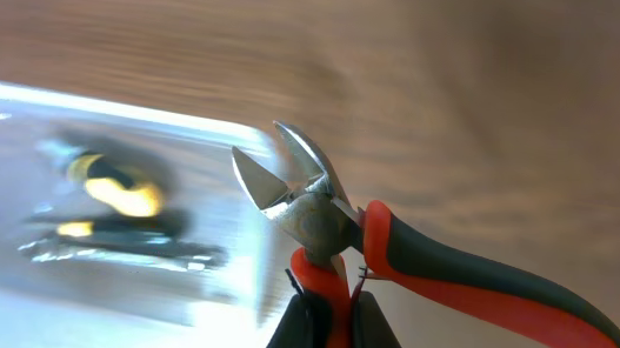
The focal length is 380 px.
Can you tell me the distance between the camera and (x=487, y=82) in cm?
29.0

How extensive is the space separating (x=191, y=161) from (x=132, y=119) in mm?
64

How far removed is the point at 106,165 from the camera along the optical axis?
33.4cm

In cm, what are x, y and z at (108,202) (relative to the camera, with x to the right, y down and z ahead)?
(-17.2, 2.5, 33.4)

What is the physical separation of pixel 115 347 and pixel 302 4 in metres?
0.332

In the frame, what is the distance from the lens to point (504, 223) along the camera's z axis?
0.944 ft

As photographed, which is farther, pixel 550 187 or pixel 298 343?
pixel 550 187

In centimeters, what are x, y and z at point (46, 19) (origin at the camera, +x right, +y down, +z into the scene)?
(-22.8, -13.4, 34.3)

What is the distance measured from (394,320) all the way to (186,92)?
25.3 centimetres

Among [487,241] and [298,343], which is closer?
[298,343]

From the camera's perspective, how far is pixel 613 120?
277 millimetres

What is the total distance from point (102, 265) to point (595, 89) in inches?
16.72

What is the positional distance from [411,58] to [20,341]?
1.370ft

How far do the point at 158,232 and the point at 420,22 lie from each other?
27.5cm

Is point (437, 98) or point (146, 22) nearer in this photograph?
point (437, 98)

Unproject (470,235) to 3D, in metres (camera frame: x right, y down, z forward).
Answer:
(0.126, 0.048, 0.291)

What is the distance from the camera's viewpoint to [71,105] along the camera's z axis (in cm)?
34.0

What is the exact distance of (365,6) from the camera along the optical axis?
11.98 inches

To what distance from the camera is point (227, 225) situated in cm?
31.9

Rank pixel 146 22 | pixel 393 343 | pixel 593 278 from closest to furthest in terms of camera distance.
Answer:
pixel 393 343 < pixel 593 278 < pixel 146 22

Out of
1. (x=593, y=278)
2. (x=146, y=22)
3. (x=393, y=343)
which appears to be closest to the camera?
(x=393, y=343)

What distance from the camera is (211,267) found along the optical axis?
1.053ft

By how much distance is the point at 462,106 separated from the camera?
0.961ft
